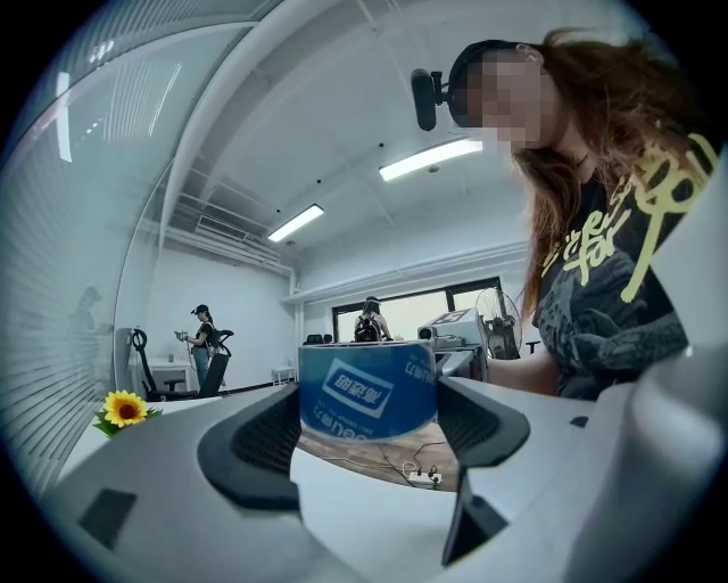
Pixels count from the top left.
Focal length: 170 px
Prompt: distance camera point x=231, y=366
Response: ~105.3 in

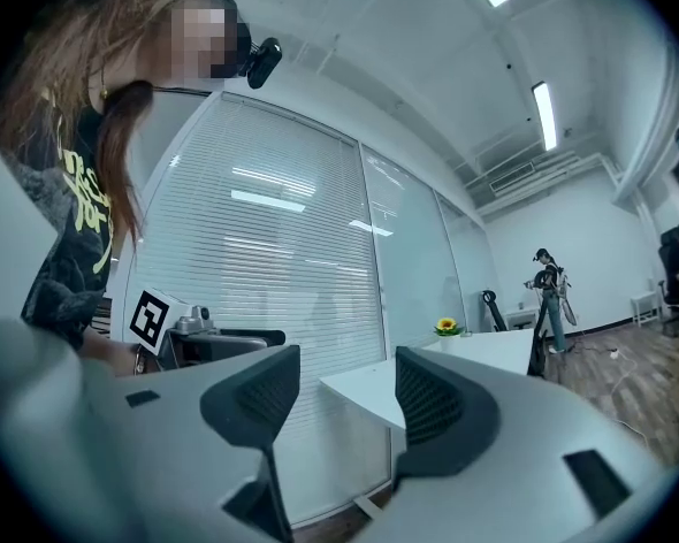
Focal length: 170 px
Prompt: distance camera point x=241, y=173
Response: ~27.6 in

